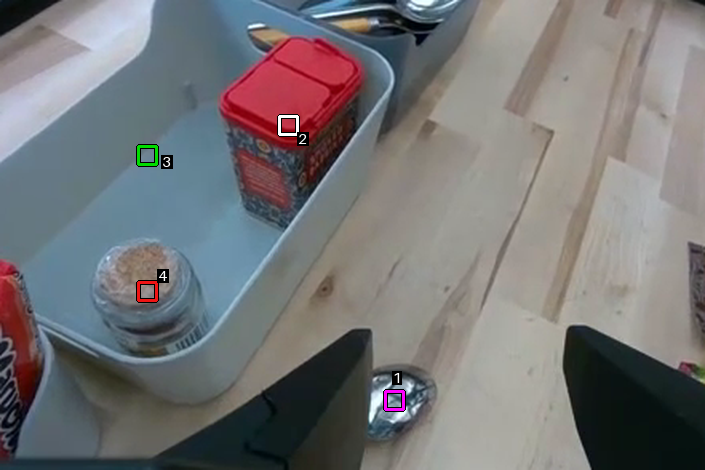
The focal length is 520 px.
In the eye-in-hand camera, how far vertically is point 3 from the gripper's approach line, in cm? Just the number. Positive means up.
0.8
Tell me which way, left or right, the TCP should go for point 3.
left
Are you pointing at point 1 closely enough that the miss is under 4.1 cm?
Nope.
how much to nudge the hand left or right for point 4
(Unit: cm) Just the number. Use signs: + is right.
-11.8
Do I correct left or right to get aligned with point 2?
left
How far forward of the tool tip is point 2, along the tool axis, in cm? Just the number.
14.1
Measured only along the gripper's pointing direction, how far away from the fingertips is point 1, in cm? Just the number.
11.9
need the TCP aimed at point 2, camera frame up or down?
up
